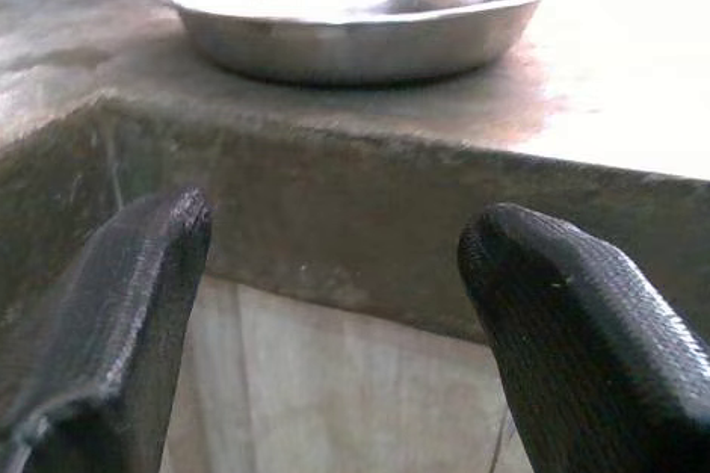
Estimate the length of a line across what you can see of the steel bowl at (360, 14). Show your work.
Real size ≈ 13.2 cm
Edge pixels: (179, 14), (532, 14)
Size in the image = 532 - 179 = 353 px
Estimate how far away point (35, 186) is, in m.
0.210
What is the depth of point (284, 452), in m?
0.335
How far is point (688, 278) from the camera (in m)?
0.172
